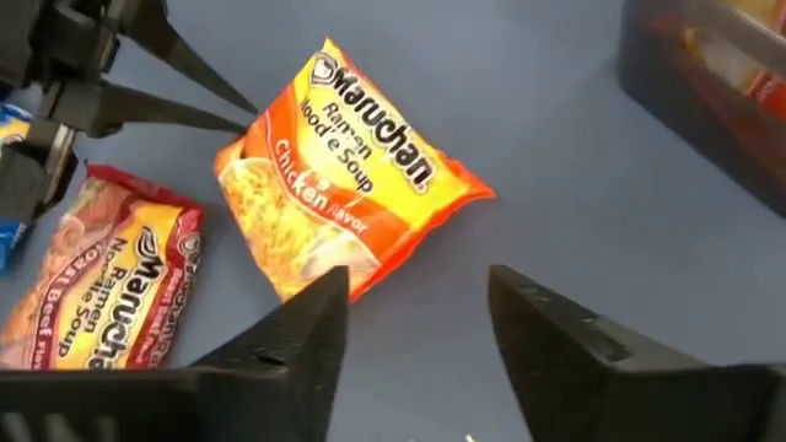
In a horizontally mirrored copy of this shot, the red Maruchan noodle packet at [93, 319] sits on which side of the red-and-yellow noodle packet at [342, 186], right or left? Right.
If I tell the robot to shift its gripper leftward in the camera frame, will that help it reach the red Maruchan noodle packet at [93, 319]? Yes.
